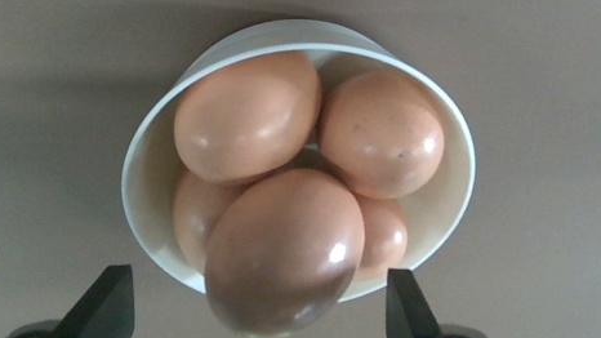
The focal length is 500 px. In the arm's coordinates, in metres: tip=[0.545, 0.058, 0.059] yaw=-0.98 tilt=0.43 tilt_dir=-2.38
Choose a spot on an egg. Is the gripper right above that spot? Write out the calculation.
Egg: at (283, 249)
Where the gripper would land: (264, 285)
Gap right in the image ≈ 0.006 m
Gap up in the image ≈ 0.025 m
Image right, in the arm's axes = (cos(yaw), sin(yaw)) = (cos(-0.98), sin(-0.98)) = (0.557, -0.830)
Image up, in the arm's axes = (-sin(yaw), cos(yaw)) = (0.830, 0.557)
Move = gap right * image right + gap up * image up = 0.006 * (0.557, -0.830) + 0.025 * (0.830, 0.557) = (0.024, 0.009) m
New position = tip + move = (0.545, 0.058) + (0.024, 0.009) = (0.569, 0.067) m
Length of the move = sqrt(0.024^2 + 0.009^2) = 0.026 m
Lined up (within 0.02 m)? 0.026 >= 0.02, so no
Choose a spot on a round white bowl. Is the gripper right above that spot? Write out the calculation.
Round white bowl: at (145, 161)
Where the gripper would land: (264, 285)
Gap right in the image ≈ -0.037 m
Gap up in the image ≈ 0.034 m
Image right, in the arm's axes = (cos(yaw), sin(yaw)) = (cos(-0.98), sin(-0.98)) = (0.557, -0.830)
Image up, in the arm's axes = (-sin(yaw), cos(yaw)) = (0.830, 0.557)
Move = gap right * image right + gap up * image up = -0.037 * (0.557, -0.830) + 0.034 * (0.830, 0.557) = (0.008, 0.050) m
New position = tip + move = (0.545, 0.058) + (0.008, 0.050) = (0.553, 0.108) m
Length of the move = sqrt(0.008^2 + 0.050^2) = 0.051 m
Lined up (within 0.02 m)? 0.051 >= 0.02, so no
